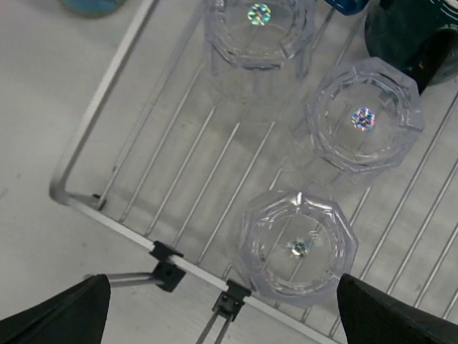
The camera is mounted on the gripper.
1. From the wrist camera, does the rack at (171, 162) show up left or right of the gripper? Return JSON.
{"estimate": "left"}
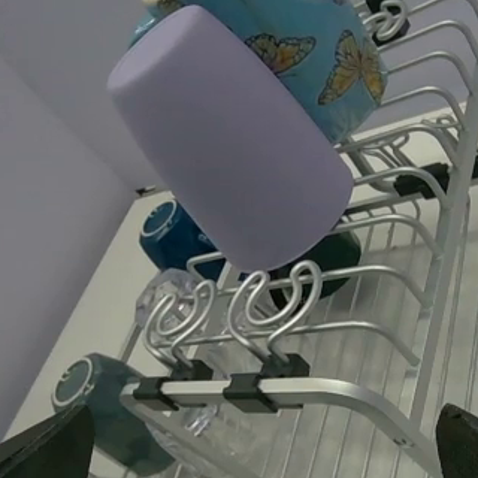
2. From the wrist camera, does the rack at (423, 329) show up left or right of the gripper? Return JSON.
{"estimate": "right"}
